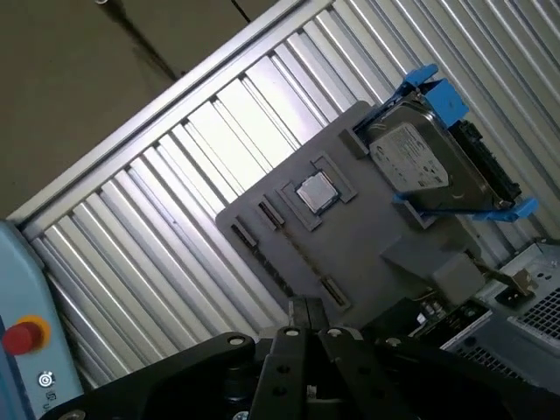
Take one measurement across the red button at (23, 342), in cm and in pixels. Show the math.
Actual span ≈ 2.9 cm
Edges: (17, 324), (27, 353)
Apparent span = √((27 - 17)² + (353 - 324)²) = 31 px
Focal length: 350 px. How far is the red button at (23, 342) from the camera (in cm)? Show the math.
Distance from the camera = focal length × actual span / apparent span = 350 × 2.9 / 31 = 32.7 cm
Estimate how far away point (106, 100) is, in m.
1.061
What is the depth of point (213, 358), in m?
0.098
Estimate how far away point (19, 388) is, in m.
0.348
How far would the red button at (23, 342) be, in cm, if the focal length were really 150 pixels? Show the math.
Distance from the camera = focal length × actual span / apparent span = 150 × 2.9 / 31 = 14.0 cm
